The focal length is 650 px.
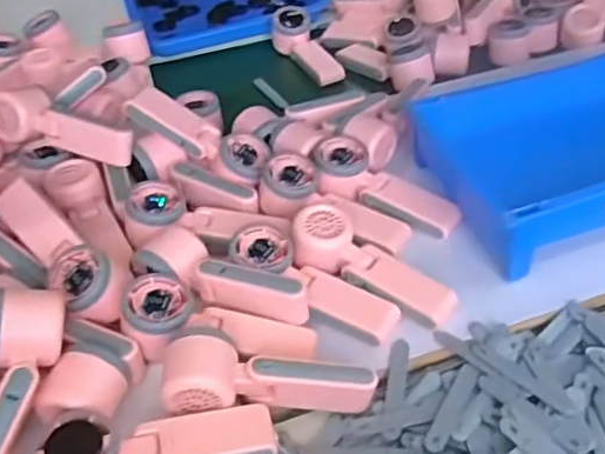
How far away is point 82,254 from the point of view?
561 millimetres

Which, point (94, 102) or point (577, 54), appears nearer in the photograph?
point (94, 102)

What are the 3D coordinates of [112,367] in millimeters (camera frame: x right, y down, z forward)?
(-148, 109, 512)

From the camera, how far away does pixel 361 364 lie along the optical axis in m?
0.57

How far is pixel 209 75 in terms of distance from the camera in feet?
3.28

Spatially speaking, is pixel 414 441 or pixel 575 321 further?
pixel 575 321

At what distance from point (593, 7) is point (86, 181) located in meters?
0.75

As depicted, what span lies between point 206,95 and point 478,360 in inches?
18.86

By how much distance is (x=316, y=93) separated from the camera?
3.171ft

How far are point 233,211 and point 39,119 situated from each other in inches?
8.96

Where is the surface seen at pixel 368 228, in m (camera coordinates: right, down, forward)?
(0.067, 0.002, 0.660)

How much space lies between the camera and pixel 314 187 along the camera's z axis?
2.225 feet

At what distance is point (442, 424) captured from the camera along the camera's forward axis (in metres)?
0.51

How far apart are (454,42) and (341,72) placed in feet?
0.53

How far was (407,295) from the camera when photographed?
59.0 cm

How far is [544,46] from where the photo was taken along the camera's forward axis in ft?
3.06

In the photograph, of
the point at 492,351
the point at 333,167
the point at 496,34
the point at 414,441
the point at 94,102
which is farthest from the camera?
the point at 496,34

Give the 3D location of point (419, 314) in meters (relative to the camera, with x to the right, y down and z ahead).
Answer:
(0.104, 0.078, 0.579)

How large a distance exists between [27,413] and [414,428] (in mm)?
293

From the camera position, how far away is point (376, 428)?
51.9 cm

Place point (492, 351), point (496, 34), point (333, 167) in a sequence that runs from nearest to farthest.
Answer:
point (492, 351) → point (333, 167) → point (496, 34)

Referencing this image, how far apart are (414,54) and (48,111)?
47.5 centimetres

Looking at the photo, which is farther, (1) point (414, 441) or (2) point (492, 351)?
(2) point (492, 351)
